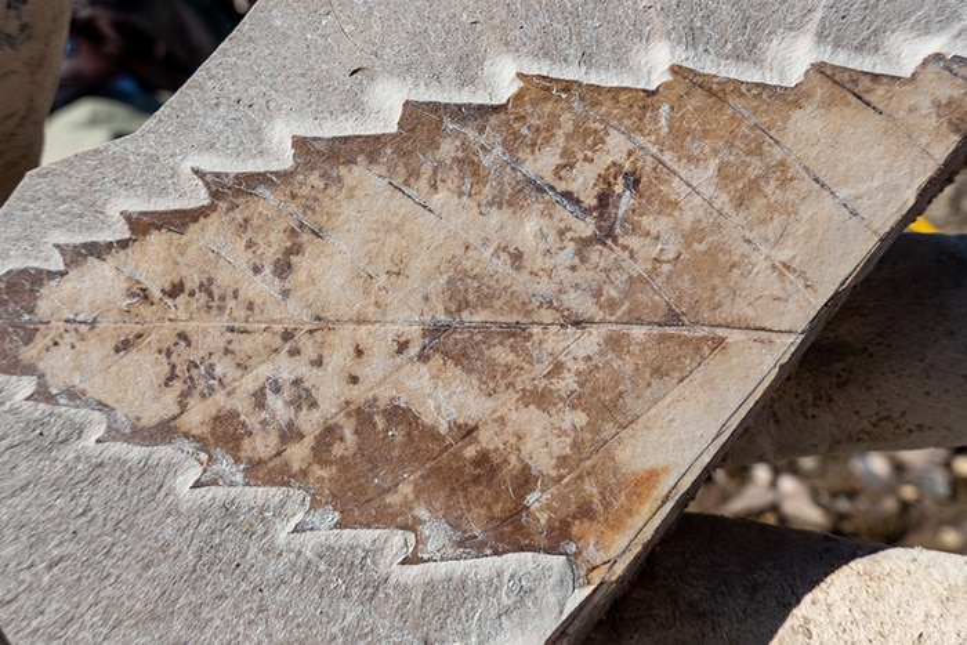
Prompt: For this image, determine the depth of the point at [336, 279].
Response: 32.4 centimetres

Prompt: For this image, determine the depth of the pebble at [800, 504].
Response: 57.6 centimetres

Prompt: For this image, determine the depth of the point at [630, 432].
Response: 32.1 centimetres

Prompt: For this image, determine the depth of the point at [171, 151].
Response: 33.3 centimetres

Prompt: For this image, determine the depth of the point at [239, 455].
Response: 32.7 centimetres

Prompt: how far away is the pebble at [800, 504] from the point at [630, 432]
Response: 28.9 centimetres

Prompt: distance the point at [239, 455] and the point at [171, 151]
Response: 9.3 centimetres

